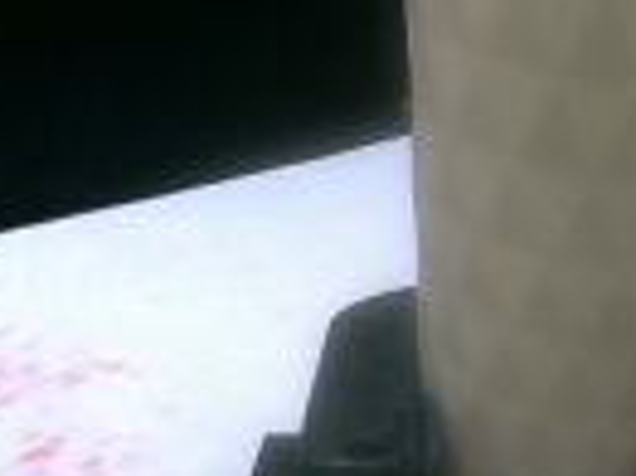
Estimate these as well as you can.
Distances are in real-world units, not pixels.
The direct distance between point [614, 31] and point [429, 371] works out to 33 mm.
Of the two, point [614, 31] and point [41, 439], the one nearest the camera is point [614, 31].
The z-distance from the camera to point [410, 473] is 76 mm.
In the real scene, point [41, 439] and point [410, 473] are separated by 284 mm, point to point.
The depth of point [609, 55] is 66 mm.
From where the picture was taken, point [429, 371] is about 86 mm away.
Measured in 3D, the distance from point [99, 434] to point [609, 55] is 298 mm.
